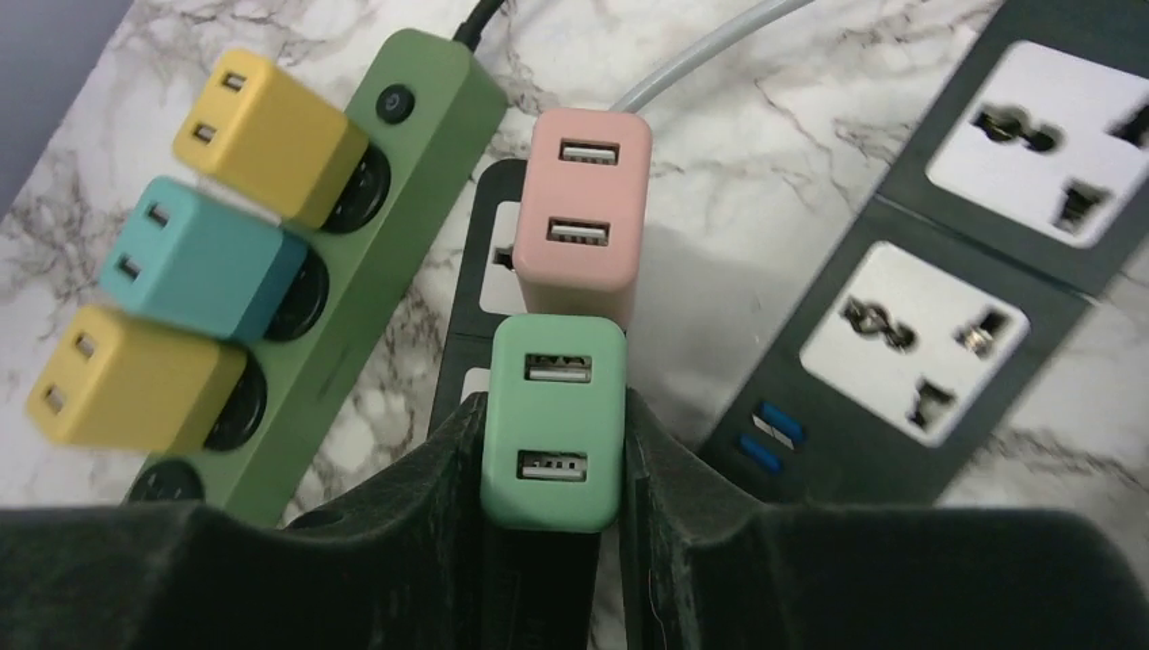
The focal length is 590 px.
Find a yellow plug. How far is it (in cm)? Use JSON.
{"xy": [137, 379], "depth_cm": 17.9}
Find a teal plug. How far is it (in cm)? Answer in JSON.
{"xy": [556, 405], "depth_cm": 11.0}
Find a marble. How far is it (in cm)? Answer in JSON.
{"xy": [783, 125], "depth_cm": 19.7}
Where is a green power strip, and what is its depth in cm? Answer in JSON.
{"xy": [245, 480], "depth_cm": 20.8}
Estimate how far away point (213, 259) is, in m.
0.181
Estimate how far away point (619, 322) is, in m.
0.134
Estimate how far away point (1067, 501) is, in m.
0.150
